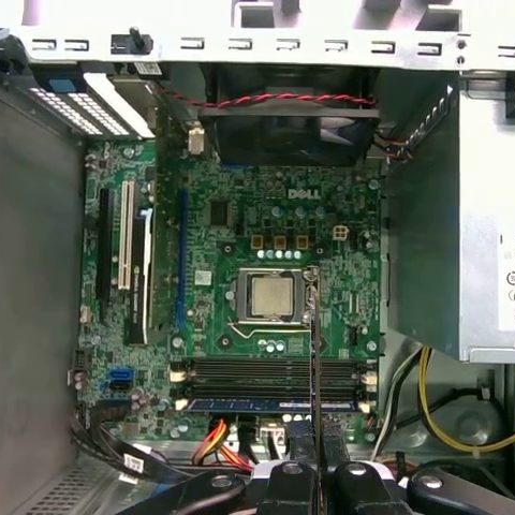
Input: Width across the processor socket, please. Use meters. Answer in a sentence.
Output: It's about 0.055m across.
